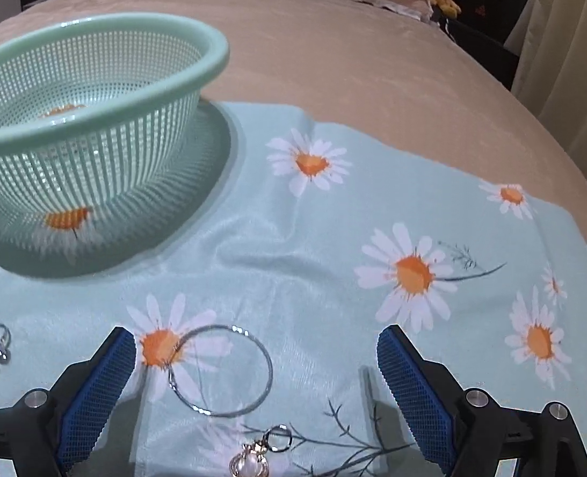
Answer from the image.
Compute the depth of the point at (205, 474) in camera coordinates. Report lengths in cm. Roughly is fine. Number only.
10
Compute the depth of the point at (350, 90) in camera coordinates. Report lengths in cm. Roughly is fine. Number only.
32
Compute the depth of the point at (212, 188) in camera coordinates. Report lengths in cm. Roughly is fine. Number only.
19
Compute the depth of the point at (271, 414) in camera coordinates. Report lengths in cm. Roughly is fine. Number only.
12
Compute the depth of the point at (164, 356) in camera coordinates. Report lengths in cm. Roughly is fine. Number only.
13
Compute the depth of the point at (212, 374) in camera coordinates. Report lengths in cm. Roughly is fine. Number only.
12
